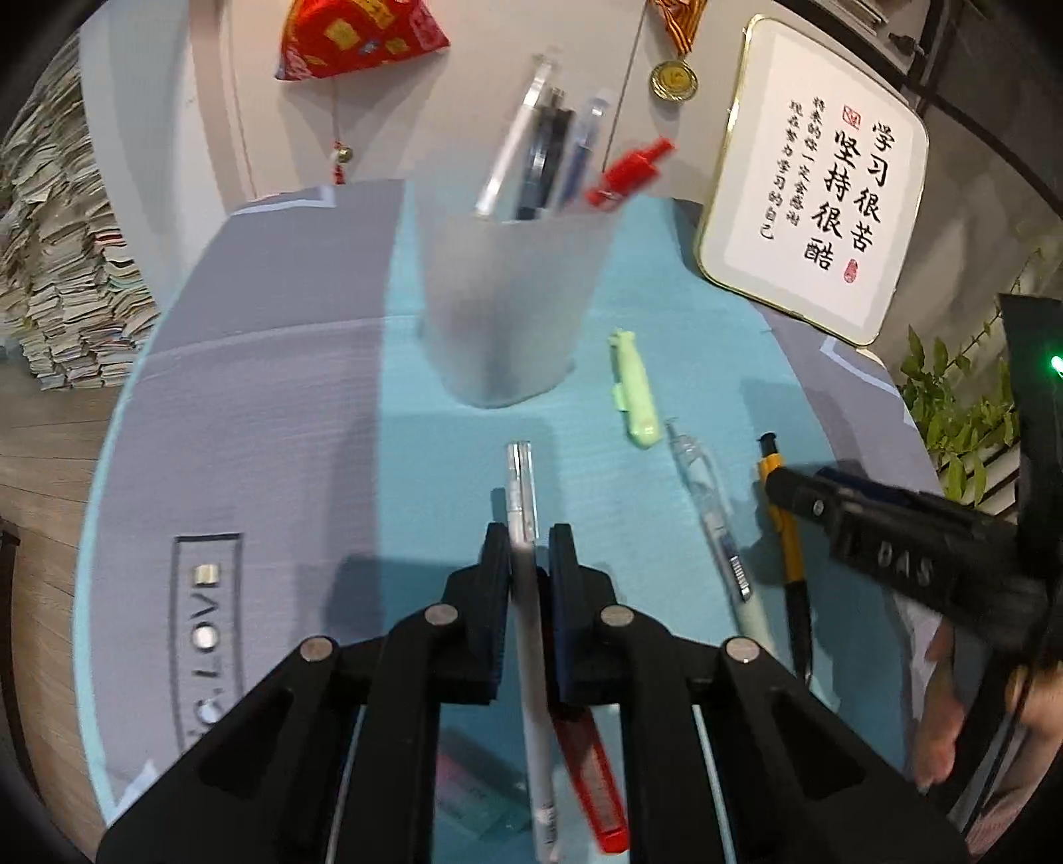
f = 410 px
### I'm curious how wide the frosted pen cup is. No need to be exact.
Roughly 6 cm

### So how far away from us is the white pen at (518, 451) in this picture? No need to be exact.
Roughly 14 cm

